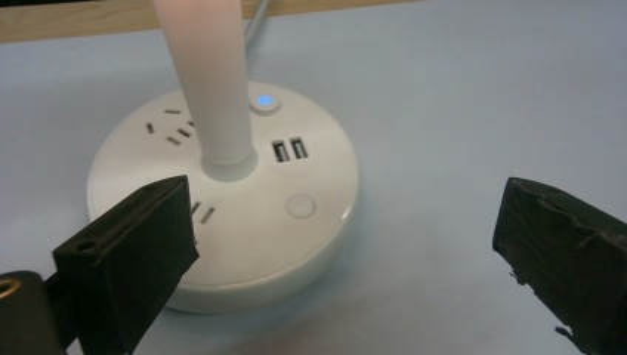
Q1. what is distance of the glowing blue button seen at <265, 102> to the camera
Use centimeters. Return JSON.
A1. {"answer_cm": 16.3}

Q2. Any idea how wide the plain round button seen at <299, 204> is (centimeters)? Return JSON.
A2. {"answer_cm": 1.2}

